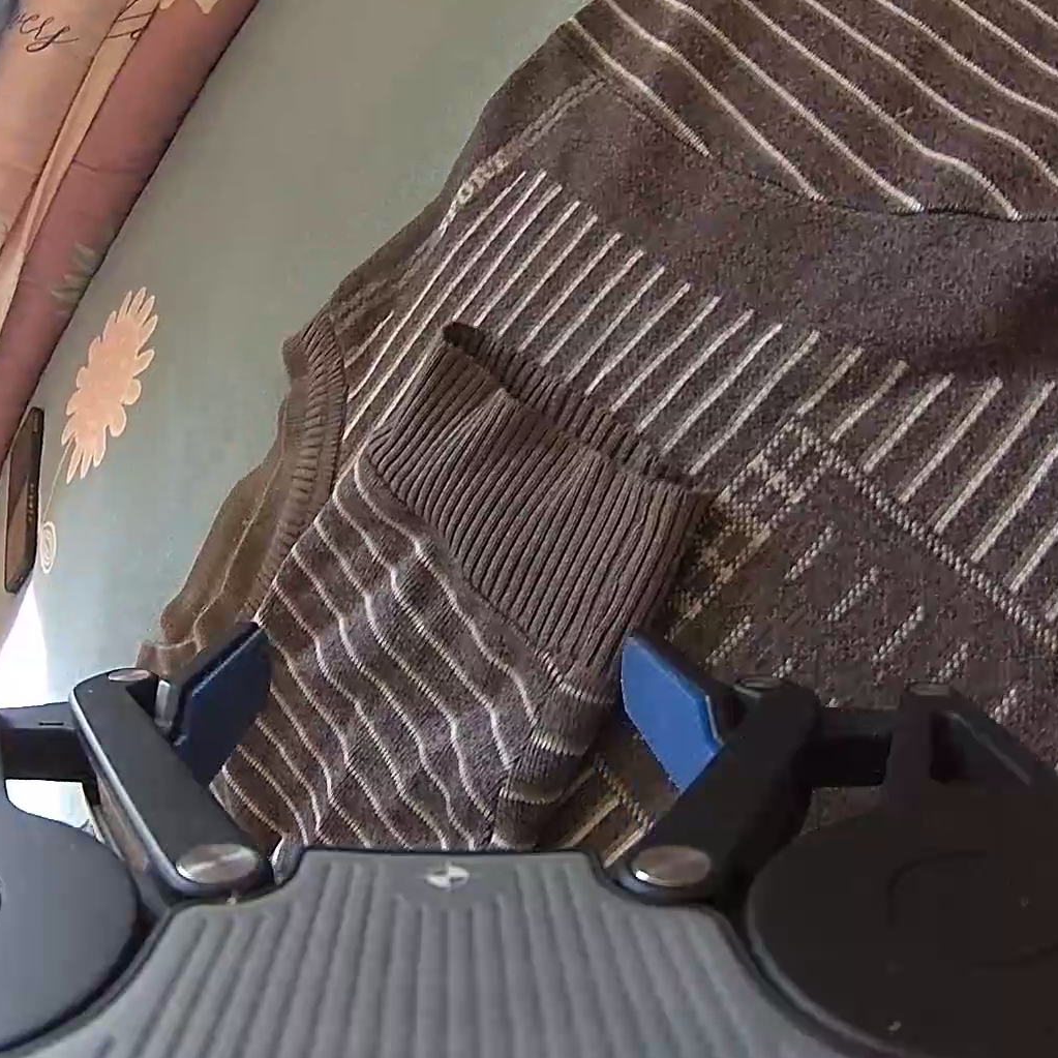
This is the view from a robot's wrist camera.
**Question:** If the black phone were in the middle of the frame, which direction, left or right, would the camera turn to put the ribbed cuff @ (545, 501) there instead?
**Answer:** Right

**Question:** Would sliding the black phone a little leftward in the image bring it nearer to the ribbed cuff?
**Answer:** No

